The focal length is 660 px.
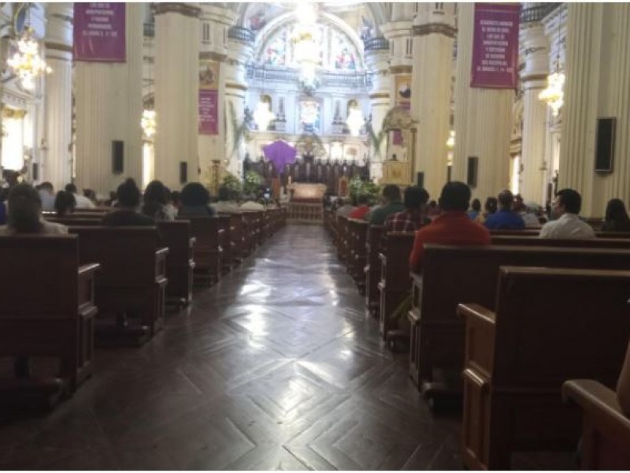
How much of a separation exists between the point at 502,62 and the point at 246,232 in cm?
589

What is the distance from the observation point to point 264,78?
4259cm

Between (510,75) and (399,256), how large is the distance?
24.4 feet

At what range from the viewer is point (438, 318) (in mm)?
4328

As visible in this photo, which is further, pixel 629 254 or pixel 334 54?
pixel 334 54

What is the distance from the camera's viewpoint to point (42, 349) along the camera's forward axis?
13.5 feet

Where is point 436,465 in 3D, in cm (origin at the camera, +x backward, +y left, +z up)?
(-315, -58, -109)

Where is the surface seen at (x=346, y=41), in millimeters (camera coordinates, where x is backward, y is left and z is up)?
(-42688, -2060, 12586)

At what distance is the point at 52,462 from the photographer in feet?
10.0

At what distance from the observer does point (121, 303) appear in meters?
5.72

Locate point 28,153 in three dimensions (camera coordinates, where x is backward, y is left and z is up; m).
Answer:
(-23.52, 10.18, 2.96)

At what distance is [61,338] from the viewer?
414 cm

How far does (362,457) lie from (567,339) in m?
1.13

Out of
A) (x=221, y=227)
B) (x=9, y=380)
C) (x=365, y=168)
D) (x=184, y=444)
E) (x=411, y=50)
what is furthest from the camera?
(x=365, y=168)

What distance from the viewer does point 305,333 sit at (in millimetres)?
6066

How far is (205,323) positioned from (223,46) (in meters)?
19.9

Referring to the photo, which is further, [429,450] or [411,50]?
[411,50]

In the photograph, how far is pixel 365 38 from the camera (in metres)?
38.8

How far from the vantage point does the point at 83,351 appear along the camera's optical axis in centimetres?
434

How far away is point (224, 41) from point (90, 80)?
12432 millimetres

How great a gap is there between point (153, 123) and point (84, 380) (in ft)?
73.4

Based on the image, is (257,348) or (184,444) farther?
(257,348)

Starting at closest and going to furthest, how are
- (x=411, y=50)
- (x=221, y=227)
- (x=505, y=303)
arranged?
(x=505, y=303), (x=221, y=227), (x=411, y=50)
